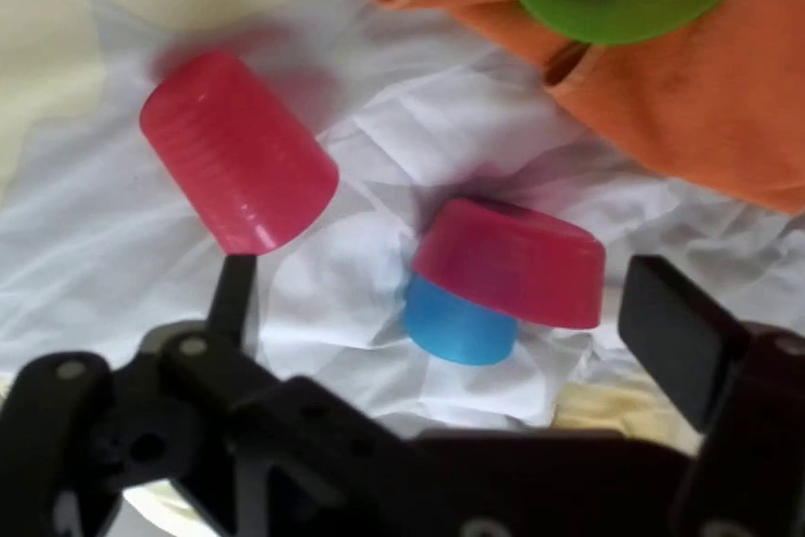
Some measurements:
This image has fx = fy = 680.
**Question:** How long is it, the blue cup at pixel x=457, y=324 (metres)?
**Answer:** close to 0.070 m

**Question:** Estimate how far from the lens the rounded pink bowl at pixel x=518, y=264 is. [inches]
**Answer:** Approximately 14.8 in.

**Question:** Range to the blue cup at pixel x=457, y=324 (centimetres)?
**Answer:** The depth is 40.3 cm.

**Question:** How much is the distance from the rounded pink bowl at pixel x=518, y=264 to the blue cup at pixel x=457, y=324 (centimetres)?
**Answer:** About 5.5 cm apart.

